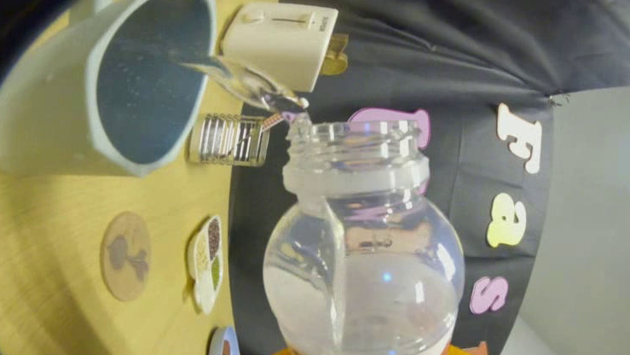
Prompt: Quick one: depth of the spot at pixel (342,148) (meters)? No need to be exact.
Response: 0.08 meters.

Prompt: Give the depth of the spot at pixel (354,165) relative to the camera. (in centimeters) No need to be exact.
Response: 7 centimeters from the camera.

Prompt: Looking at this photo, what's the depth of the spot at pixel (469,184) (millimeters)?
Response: Roughly 953 millimeters.

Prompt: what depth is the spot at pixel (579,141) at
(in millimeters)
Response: 1016 millimeters, roughly.

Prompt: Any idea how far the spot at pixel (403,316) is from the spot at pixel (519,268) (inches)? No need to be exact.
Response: Roughly 54 inches.

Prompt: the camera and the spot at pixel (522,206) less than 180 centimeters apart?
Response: Yes

